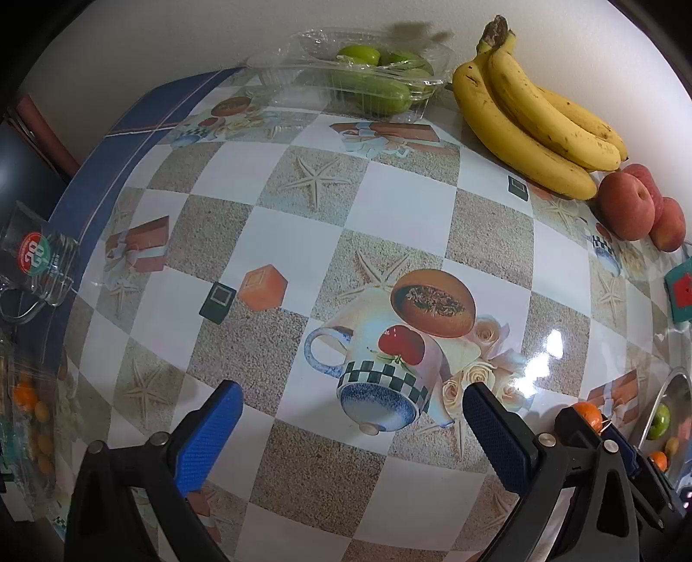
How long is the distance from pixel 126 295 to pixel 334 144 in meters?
0.209

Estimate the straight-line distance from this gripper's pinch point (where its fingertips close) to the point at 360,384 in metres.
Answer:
0.016

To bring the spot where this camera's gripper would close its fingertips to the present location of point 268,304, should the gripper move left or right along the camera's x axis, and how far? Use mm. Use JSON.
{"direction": "left", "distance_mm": 49}

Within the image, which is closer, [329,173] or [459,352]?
[459,352]

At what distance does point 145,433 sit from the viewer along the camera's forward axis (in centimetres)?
13.1

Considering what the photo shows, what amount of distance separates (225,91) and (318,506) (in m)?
0.431

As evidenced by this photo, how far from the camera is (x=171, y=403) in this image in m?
0.138

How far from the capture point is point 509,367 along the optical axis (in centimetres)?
14.1

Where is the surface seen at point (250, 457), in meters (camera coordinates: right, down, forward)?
(-0.059, 0.090, 0.130)

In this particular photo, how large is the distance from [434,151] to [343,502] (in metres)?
0.259

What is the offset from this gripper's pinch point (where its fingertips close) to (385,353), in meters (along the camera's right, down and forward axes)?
(0.020, -0.007, 0.016)

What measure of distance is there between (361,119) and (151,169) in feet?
0.704

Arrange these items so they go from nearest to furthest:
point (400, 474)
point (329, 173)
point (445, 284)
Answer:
point (400, 474) < point (445, 284) < point (329, 173)

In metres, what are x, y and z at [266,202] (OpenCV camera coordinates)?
(-0.059, -0.071, 0.171)

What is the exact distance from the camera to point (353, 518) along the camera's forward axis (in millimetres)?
119

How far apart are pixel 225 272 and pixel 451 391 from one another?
15.8 cm

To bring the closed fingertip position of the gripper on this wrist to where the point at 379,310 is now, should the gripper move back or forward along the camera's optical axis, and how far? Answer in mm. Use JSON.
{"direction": "forward", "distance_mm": 22}

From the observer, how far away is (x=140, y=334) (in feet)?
0.494

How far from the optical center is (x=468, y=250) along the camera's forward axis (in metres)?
0.160

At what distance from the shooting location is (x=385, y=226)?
6.51 inches

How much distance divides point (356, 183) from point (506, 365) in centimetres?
15.7

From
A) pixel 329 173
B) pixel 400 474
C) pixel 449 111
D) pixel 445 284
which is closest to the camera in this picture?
pixel 400 474

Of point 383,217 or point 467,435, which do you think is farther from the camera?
point 383,217

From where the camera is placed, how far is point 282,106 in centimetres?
21.0

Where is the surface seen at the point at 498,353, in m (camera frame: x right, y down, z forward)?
(0.091, 0.031, 0.144)

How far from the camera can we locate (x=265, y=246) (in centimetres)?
16.4
